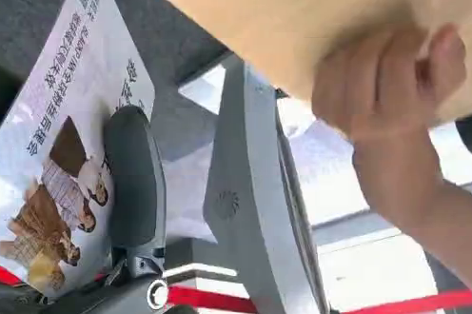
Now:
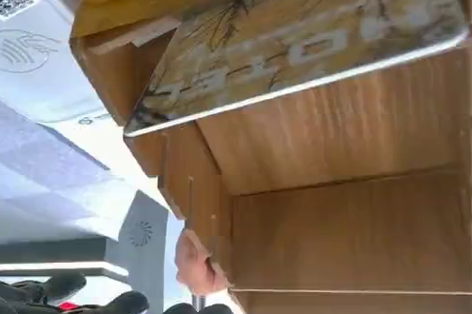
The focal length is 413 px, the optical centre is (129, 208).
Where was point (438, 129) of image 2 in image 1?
out of view
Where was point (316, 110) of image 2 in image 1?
out of view
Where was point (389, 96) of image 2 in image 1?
out of view
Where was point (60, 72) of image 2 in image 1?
out of view
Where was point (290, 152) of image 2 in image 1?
out of view
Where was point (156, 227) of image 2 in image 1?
[241, 192]
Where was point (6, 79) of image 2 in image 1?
out of view
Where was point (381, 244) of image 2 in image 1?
out of view
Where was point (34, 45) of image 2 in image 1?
out of view
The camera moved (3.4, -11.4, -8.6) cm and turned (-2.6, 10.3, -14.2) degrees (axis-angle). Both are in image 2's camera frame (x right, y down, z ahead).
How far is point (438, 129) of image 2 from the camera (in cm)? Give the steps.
In image 1: out of view, so can't triangulate
Depth by eye: about 16.3 cm
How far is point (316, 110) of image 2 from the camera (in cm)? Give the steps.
In image 1: out of view, so can't triangulate
Depth by eye: about 17.3 cm
